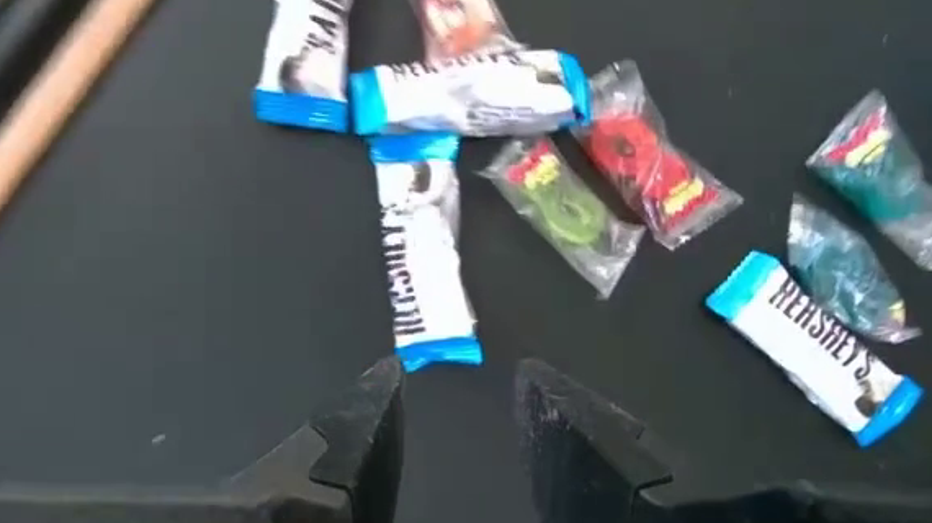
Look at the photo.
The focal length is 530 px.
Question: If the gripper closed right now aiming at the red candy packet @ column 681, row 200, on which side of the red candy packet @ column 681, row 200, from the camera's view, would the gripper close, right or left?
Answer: Left

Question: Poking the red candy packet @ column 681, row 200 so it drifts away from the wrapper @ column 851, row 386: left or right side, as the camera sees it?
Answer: Right

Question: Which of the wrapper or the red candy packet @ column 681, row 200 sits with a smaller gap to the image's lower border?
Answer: The wrapper

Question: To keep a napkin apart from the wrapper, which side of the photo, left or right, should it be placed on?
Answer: Left

